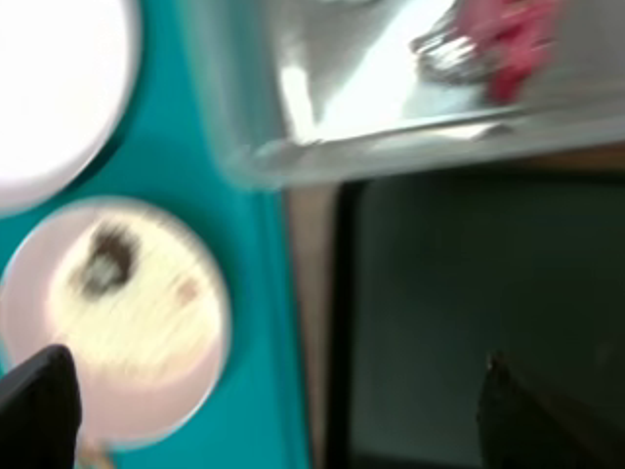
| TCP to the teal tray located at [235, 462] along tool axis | 176 millimeters |
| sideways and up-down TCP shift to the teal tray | 24 millimeters left, 233 millimeters down |
